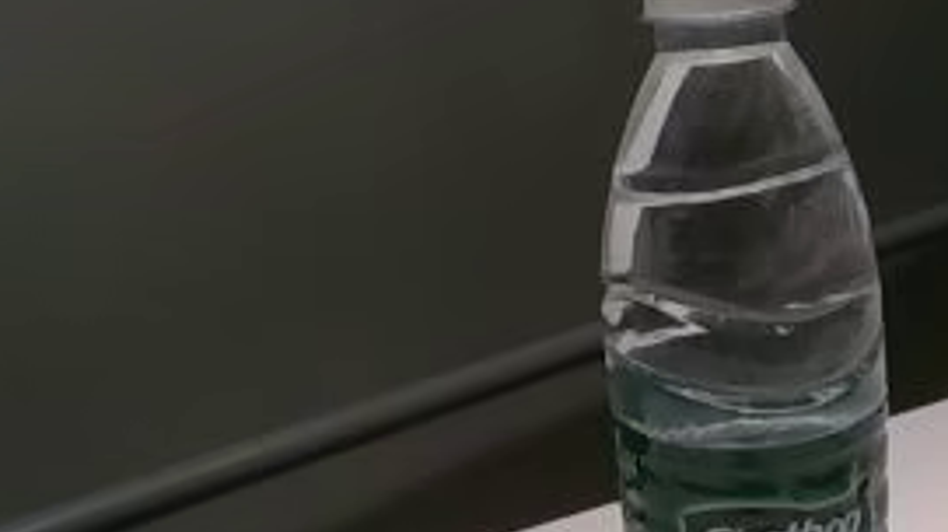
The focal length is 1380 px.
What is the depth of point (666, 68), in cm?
29.2
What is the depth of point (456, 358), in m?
1.044
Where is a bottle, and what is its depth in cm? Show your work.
Location: (743, 264)
Edges: (615, 409), (884, 399)
Apparent span = √((884 − 615)² + (409 − 399)²) = 269 px
True span ≈ 5.9 cm
Depth = focal length × true span ÷ apparent span = 1380 × 5.9 ÷ 269 = 30.3 cm
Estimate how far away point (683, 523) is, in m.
0.306
